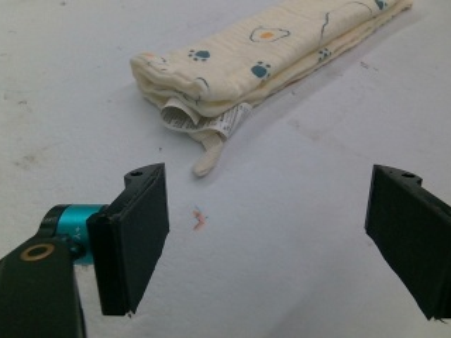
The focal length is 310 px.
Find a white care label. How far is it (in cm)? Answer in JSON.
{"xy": [181, 119], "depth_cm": 19.0}
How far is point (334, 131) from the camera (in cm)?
20.2
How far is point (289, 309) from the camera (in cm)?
12.9
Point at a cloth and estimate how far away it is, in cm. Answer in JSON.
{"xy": [221, 73], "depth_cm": 18.9}
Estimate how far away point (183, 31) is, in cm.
27.2
